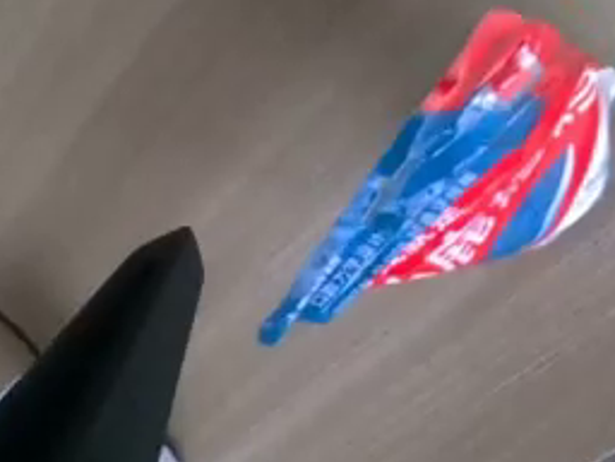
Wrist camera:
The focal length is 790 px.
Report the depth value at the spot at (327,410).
approx. 0.473 metres
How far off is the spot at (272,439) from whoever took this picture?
approx. 0.497 metres
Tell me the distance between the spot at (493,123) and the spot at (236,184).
approx. 0.247 metres
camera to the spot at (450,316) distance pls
approx. 0.426 metres
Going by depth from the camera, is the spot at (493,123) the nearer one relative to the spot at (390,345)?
yes
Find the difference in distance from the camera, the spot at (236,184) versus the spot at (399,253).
approx. 0.190 metres
